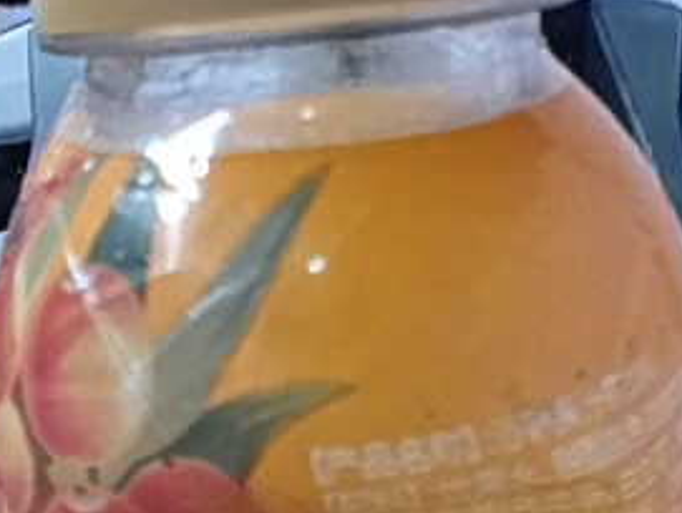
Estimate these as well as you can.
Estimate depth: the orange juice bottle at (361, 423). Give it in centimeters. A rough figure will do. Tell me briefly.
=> The z-distance from the camera to the orange juice bottle at (361, 423) is 5 cm.
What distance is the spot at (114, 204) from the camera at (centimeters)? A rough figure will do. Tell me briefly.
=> The spot at (114, 204) is at a depth of 6 cm.
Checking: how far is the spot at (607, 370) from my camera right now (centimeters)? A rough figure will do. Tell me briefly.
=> The distance between the lens and the spot at (607, 370) is 6 cm.
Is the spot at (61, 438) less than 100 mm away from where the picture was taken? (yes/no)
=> Yes
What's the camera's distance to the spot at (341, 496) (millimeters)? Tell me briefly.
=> The range from the camera to the spot at (341, 496) is 51 mm.
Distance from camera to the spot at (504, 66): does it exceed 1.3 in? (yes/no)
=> Yes
